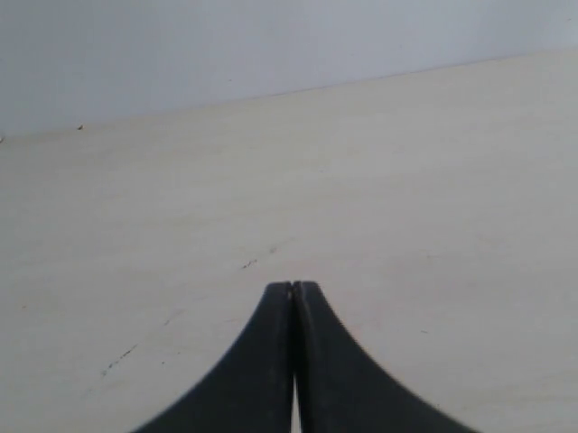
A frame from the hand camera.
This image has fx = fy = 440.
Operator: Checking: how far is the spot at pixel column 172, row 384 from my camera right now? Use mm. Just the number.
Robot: 304
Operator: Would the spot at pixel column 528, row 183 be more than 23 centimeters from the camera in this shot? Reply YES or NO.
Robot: YES
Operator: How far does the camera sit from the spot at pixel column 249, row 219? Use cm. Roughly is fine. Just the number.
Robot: 44
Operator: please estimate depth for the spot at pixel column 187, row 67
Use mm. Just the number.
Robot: 643
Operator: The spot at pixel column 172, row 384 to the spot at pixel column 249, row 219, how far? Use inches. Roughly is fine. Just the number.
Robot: 7
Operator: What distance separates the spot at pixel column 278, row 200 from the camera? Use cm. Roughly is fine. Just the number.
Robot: 46
